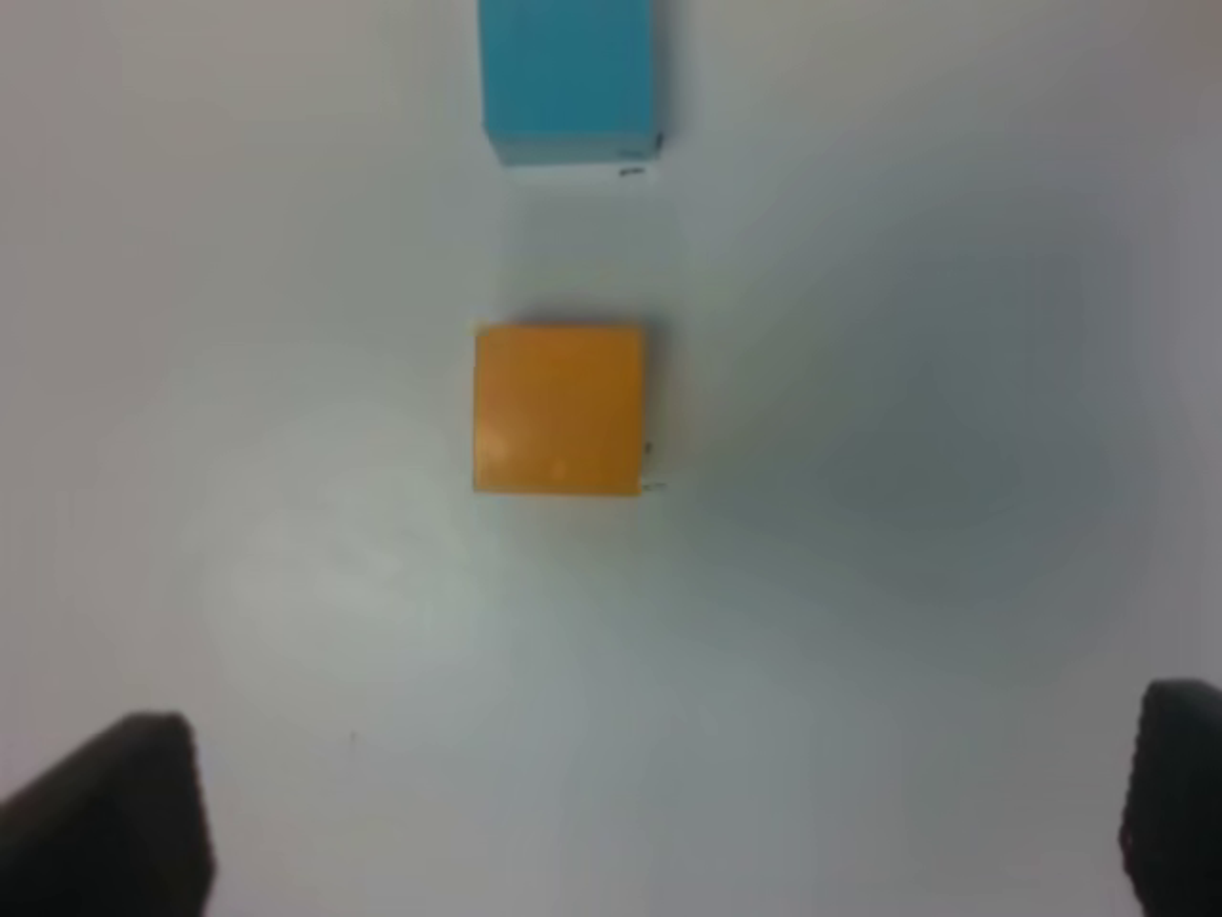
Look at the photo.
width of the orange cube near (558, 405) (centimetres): 4
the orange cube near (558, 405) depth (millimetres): 283
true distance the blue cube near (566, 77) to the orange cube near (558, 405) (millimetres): 79
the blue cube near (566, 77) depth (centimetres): 28
